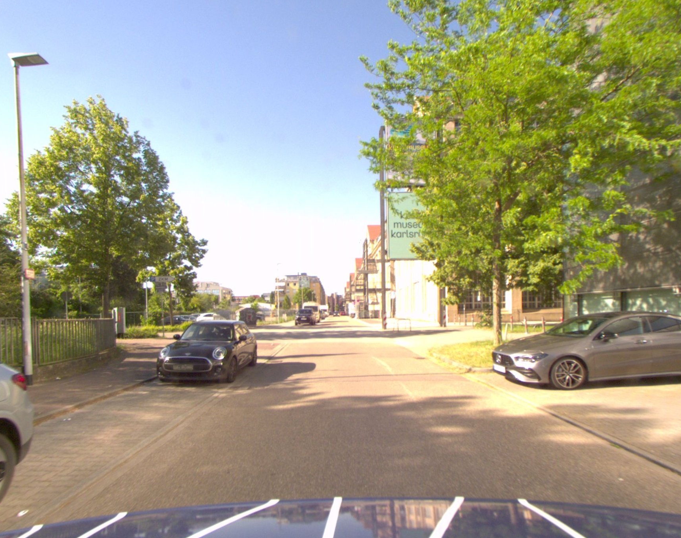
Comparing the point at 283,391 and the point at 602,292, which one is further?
the point at 602,292

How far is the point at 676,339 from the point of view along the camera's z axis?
6.77 m

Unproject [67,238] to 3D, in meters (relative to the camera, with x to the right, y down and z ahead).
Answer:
(-14.77, -1.53, 19.70)

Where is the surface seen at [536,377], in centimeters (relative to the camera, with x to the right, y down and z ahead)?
(365, 203, 651)

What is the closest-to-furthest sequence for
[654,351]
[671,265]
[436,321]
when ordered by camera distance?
[654,351], [671,265], [436,321]

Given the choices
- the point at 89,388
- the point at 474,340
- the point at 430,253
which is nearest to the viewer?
the point at 89,388

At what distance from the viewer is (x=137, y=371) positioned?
9779 millimetres

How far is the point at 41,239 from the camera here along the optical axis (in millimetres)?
18013

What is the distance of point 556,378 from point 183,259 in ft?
90.2

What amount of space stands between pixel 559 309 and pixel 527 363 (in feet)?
104

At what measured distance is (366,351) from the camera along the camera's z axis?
14389 mm

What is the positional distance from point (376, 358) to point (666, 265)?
29.5 feet

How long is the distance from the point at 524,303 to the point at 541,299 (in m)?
1.72

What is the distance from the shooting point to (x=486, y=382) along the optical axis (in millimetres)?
8160

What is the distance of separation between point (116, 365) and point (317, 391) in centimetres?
733

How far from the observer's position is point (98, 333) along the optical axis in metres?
10.7

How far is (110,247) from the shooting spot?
20358 millimetres

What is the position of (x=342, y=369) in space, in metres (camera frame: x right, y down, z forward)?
(0.04, 3.00, 10.32)

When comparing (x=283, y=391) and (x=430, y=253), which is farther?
(x=430, y=253)

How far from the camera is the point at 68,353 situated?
9.03 meters

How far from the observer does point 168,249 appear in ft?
67.1

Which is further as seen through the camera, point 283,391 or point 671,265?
point 671,265

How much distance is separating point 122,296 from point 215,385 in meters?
63.4
